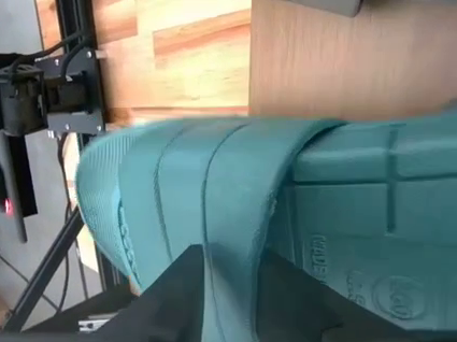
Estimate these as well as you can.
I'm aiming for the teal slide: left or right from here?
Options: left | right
right

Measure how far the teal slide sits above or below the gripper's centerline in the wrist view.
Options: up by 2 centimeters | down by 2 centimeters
up by 2 centimeters

